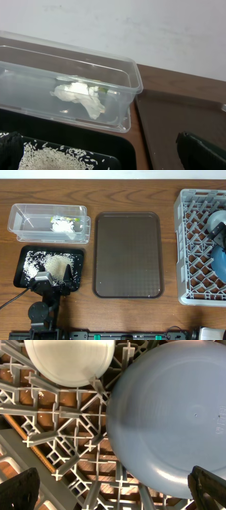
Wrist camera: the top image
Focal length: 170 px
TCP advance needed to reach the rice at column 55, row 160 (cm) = 10
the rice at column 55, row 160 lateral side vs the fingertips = left
